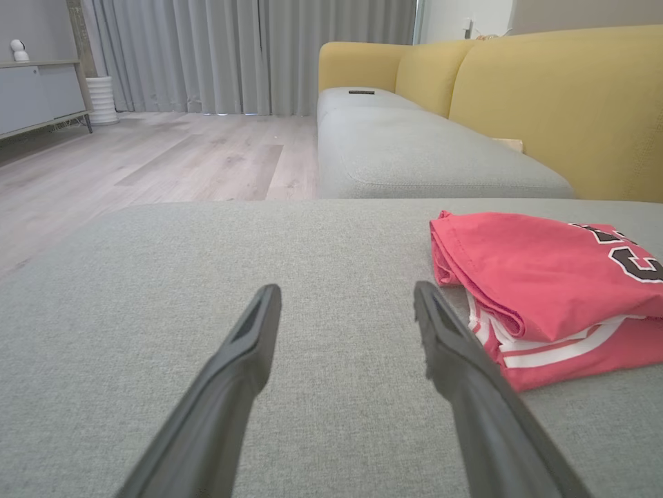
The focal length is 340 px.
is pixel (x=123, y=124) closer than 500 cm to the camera yes
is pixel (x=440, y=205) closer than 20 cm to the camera no
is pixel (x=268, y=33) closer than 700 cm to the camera yes
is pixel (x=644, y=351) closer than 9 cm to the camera no
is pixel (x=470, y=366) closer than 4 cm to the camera no
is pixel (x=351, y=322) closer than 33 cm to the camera yes
